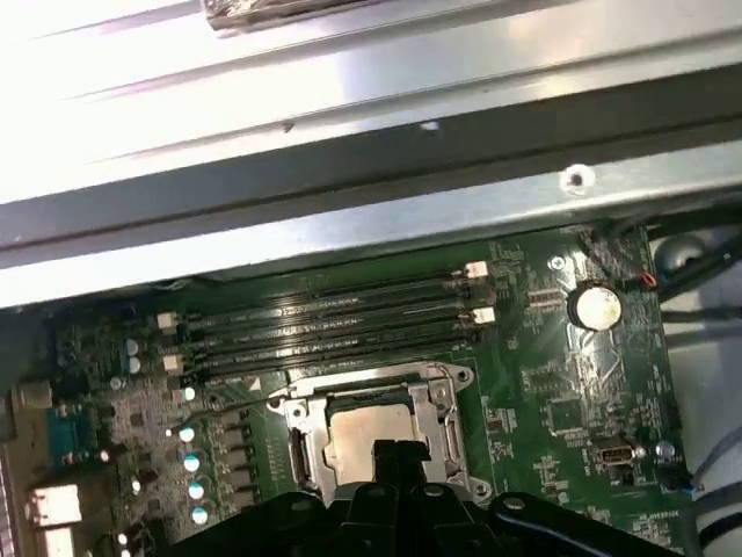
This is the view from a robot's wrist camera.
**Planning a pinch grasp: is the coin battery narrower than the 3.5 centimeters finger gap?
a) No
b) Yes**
b)

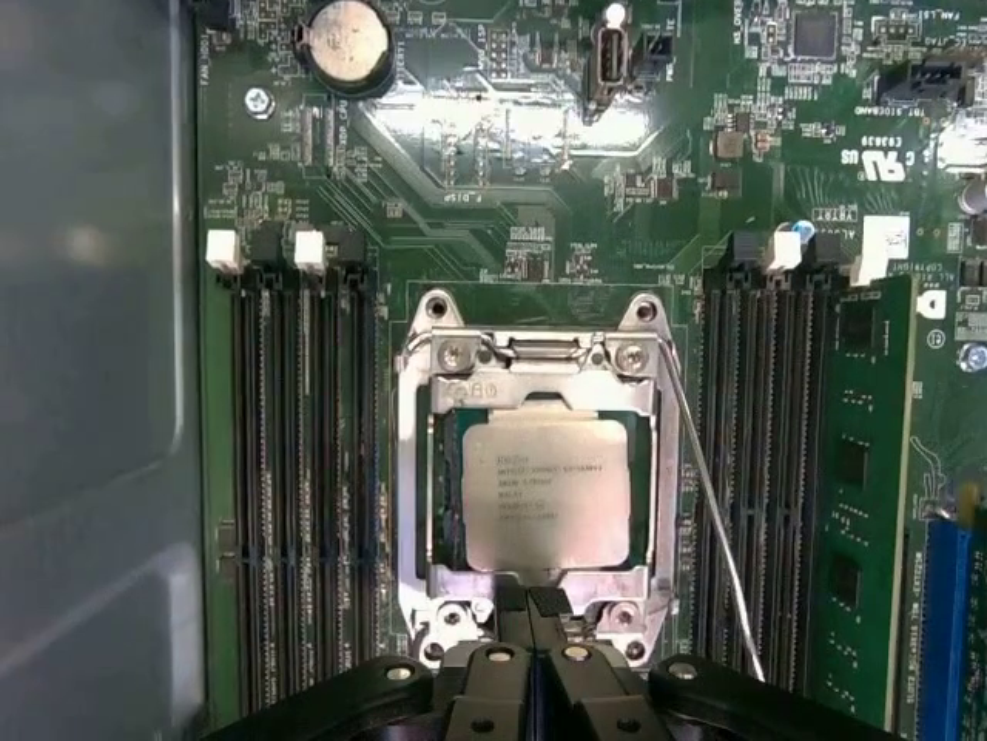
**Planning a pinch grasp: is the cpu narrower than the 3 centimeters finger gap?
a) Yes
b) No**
b)

